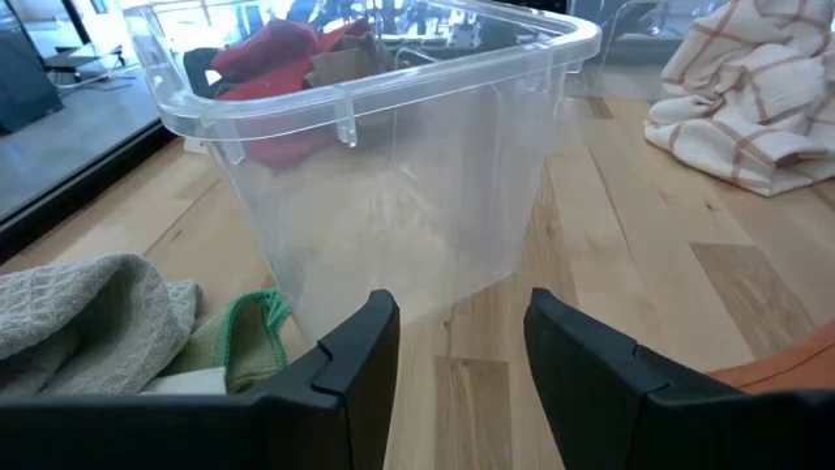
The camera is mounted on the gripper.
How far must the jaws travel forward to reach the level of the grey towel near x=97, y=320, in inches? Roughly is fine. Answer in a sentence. Measured along the approach axis, the fingertips are short of the grey towel near x=97, y=320 by 3 in.
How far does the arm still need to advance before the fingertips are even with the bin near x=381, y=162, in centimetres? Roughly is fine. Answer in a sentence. The gripper's remaining advance to be level with the bin near x=381, y=162 is 6 cm.
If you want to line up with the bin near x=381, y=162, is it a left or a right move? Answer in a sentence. Compared with the jaws, the bin near x=381, y=162 is off to the left.
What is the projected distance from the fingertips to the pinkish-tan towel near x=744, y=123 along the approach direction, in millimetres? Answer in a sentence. Moving straight along its axis, the tool tip reaches the level of the pinkish-tan towel near x=744, y=123 after 305 mm.
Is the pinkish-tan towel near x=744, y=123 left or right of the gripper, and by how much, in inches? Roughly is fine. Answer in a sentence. The lateral move that lines the hand up with the pinkish-tan towel near x=744, y=123 is 11 in to the right.
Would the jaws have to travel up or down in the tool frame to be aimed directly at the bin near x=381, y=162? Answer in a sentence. To aim directly at the bin near x=381, y=162, the end effector must shift, in its own frame, up.
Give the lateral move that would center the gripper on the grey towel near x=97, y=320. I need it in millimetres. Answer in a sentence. In the left-right direction, the grey towel near x=97, y=320 is displaced from the claw by 159 mm to the left.
